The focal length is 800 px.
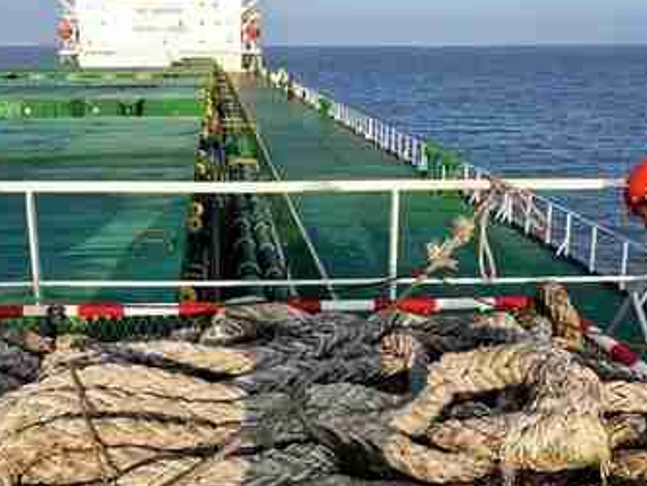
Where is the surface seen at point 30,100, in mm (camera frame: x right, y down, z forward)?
(-6793, -3307, 18183)

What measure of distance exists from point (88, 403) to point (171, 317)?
1.41 m

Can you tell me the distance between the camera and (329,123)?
3006 cm

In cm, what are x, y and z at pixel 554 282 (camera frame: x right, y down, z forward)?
(113, 20, 397)

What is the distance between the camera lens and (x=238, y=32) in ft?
142

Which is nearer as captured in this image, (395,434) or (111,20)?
(395,434)

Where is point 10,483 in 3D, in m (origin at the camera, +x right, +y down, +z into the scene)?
(-0.93, 0.71, 2.31)

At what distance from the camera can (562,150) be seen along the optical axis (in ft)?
139

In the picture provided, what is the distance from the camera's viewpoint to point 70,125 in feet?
51.1

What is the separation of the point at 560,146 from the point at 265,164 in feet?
93.8

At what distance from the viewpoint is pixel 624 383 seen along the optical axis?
110 inches

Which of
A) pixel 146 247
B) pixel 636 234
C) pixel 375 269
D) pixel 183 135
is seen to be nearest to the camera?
pixel 146 247

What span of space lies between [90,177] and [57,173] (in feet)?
2.32

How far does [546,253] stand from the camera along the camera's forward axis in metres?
12.0

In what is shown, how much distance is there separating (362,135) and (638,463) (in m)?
24.3

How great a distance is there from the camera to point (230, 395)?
2728 mm

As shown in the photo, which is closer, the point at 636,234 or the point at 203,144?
the point at 203,144

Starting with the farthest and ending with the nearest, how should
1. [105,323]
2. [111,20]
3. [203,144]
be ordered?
[111,20]
[203,144]
[105,323]

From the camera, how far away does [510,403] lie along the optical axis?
2.71 m

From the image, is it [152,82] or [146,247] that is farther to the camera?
[152,82]

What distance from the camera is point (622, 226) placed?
26507 mm

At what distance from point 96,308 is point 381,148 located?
2025 cm

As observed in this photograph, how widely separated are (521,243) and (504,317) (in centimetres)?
961
